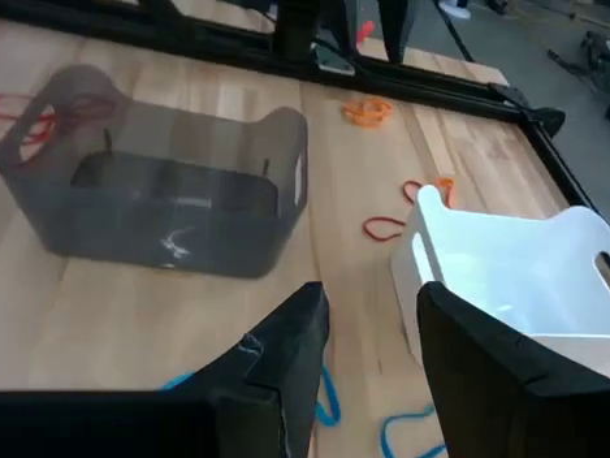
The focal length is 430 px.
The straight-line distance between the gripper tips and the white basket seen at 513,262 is 37 centimeters.
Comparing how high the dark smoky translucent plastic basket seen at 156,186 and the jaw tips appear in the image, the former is higher.
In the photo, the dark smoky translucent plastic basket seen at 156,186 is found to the left of the gripper.
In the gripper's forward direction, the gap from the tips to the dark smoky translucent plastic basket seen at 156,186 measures 27 centimeters.
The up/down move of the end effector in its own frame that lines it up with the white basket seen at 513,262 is 13 centimeters down.
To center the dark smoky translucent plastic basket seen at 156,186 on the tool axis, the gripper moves 17 centimeters left and 4 centimeters down.
